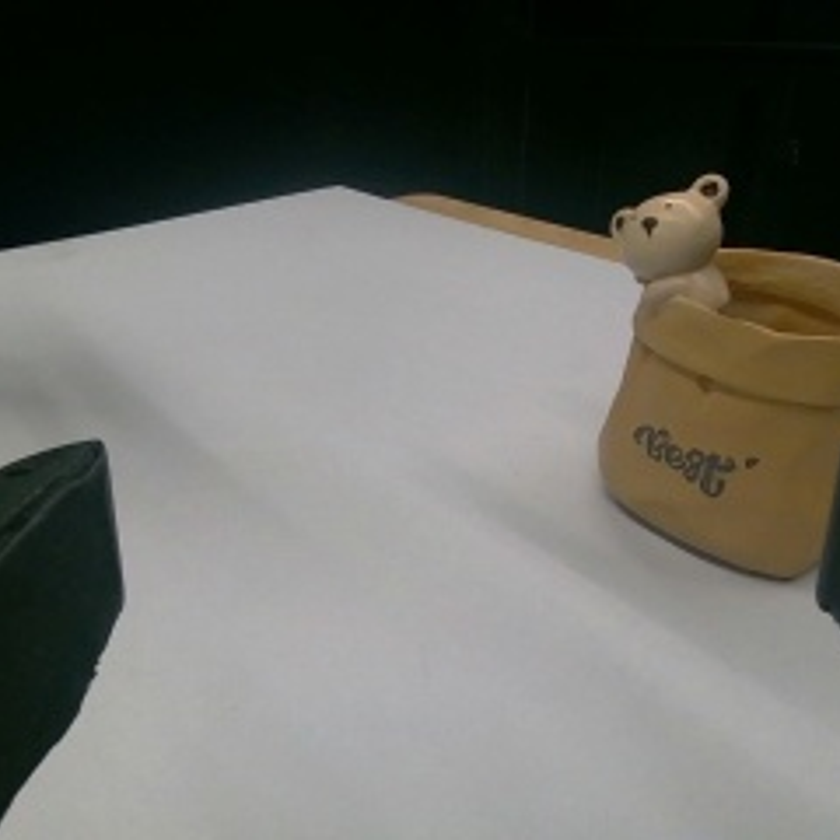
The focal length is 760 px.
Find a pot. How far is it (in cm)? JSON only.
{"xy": [761, 411], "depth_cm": 20.2}
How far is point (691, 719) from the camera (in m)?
0.18
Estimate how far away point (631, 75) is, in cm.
139.8
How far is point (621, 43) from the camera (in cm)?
128.0
